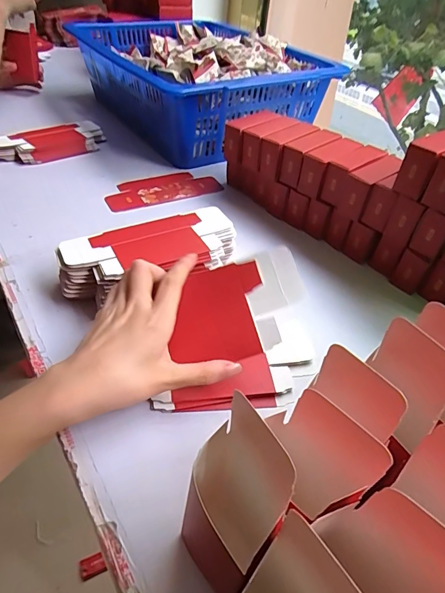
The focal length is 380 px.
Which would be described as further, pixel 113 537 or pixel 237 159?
pixel 237 159

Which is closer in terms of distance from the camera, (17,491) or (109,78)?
(109,78)

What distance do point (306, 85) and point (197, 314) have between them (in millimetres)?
530

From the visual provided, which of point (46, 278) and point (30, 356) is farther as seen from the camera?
point (46, 278)

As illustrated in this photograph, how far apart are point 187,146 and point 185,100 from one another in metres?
0.07

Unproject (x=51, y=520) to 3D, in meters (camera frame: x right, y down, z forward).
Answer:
(-0.385, 0.504, 0.860)

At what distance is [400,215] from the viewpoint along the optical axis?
41.4 centimetres

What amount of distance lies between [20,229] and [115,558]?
689mm

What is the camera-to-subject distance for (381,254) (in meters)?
0.46

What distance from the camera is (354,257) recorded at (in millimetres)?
478

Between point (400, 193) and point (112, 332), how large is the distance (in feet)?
1.07

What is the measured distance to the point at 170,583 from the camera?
0.755 ft

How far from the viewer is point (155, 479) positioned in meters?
0.28

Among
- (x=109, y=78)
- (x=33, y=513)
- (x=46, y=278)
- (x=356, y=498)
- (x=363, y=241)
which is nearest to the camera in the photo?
(x=356, y=498)

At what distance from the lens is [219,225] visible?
1.361ft

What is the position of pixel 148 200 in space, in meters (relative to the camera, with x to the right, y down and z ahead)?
(-0.103, -0.133, 0.528)

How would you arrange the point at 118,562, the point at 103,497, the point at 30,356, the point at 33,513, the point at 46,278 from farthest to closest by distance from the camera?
the point at 33,513, the point at 46,278, the point at 30,356, the point at 103,497, the point at 118,562

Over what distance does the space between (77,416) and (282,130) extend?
17.65 inches

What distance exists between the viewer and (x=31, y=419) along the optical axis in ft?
0.84

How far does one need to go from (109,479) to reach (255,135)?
16.88 inches

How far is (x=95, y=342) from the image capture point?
0.28 meters

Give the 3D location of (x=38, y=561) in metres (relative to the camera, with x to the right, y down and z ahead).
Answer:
(-0.401, 0.577, 0.834)

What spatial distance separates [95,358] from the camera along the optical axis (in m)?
0.27
